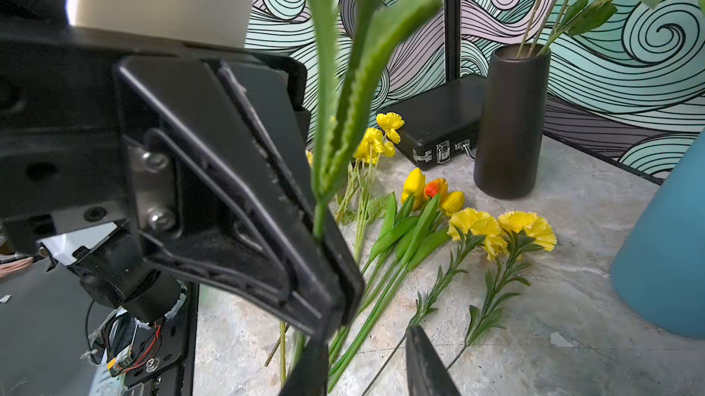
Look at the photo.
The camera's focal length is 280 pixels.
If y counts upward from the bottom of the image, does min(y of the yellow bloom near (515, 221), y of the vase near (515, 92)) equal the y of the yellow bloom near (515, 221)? Yes
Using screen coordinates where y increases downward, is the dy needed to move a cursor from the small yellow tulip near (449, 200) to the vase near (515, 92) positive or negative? Negative
